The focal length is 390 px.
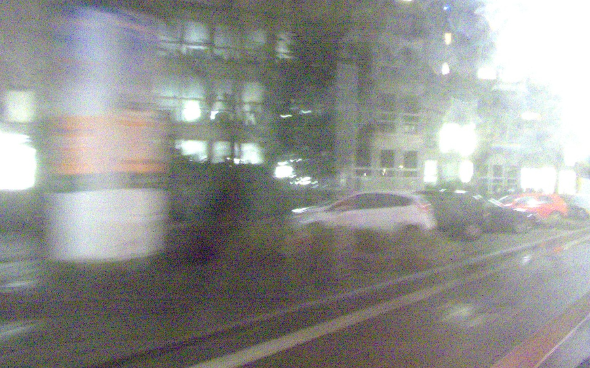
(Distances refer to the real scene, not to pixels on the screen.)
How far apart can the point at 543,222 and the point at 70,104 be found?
18.2m

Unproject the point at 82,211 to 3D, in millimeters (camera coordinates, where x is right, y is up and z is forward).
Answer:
(-3095, -386, 5455)

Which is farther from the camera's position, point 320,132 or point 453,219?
point 320,132

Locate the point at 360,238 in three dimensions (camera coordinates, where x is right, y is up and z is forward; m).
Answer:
(1.33, -1.10, 8.28)

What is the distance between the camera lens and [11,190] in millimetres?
13097

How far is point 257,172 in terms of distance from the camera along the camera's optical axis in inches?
591

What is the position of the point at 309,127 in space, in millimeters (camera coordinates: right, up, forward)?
(519, 1999, 14597)

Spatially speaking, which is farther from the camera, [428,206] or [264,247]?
[428,206]

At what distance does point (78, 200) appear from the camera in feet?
17.9

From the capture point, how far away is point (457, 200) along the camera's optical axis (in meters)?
12.6

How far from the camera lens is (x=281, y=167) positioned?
15.8 meters

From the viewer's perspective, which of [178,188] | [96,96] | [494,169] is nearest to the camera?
[96,96]

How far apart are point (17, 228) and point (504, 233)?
51.5 ft

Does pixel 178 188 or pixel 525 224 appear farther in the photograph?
pixel 525 224

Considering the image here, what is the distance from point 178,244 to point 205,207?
480 cm

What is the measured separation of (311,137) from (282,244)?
7642mm

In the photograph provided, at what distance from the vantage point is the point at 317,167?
1509 centimetres

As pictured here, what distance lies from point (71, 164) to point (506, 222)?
14477mm

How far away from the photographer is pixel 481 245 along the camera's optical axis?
36.7ft

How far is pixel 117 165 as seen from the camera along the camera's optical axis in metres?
5.56

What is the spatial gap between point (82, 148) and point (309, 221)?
6132 millimetres

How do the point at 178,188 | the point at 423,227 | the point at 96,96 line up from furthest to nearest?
the point at 178,188 > the point at 423,227 > the point at 96,96

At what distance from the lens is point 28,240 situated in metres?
8.75
